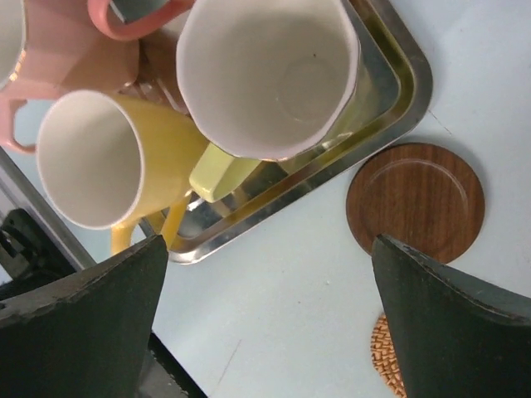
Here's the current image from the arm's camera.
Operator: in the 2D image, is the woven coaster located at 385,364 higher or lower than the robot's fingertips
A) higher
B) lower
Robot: B
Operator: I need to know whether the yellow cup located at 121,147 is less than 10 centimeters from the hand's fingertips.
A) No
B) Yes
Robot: A
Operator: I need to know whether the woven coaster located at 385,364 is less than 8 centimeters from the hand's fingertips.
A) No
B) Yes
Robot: A
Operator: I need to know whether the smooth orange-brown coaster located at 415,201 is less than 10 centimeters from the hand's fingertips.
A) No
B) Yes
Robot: A
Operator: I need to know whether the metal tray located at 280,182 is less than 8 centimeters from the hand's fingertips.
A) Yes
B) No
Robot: B
